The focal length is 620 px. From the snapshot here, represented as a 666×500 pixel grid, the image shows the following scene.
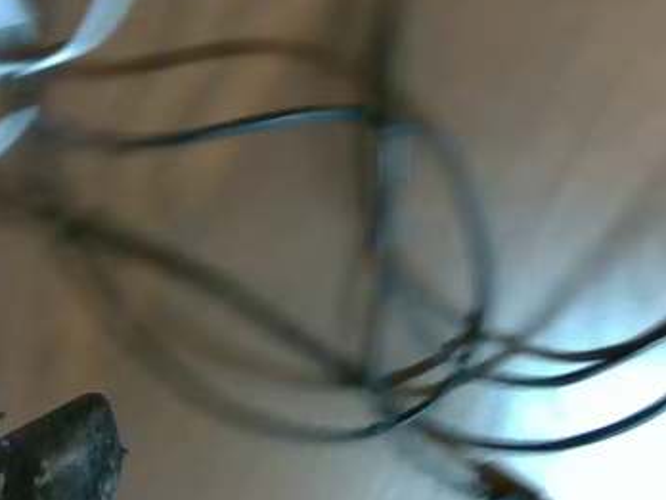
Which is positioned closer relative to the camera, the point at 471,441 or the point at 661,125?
the point at 661,125

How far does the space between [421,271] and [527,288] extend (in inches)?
1.73

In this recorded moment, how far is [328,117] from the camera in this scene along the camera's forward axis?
0.24 meters

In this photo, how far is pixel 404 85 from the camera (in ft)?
0.77

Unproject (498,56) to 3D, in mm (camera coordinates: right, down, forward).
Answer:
(63, -74, 228)

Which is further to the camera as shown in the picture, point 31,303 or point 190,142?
point 31,303

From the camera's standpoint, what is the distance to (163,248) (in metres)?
0.26

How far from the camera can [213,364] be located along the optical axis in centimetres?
26.9

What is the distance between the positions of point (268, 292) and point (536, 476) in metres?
0.14

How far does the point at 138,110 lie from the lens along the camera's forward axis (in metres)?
0.25

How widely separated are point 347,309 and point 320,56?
0.10 meters

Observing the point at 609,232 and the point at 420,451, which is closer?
the point at 609,232

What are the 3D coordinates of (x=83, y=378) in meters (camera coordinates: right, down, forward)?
(-0.102, 0.053, 0.275)

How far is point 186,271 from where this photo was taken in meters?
0.26

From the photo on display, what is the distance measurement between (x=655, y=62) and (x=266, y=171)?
0.513 feet

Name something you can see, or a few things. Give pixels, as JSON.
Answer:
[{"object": "black cable", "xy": [443, 255]}]

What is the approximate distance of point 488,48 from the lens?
22.8 cm

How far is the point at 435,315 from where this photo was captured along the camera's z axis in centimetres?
25.5
